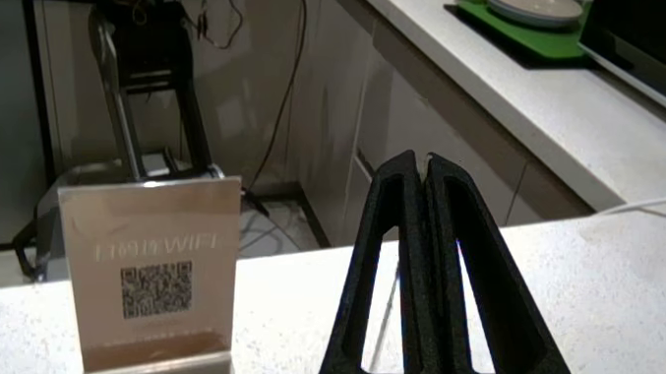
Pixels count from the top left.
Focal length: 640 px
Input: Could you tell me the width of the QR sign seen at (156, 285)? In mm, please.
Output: About 43 mm.
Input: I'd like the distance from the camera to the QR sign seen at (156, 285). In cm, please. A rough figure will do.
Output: About 41 cm.
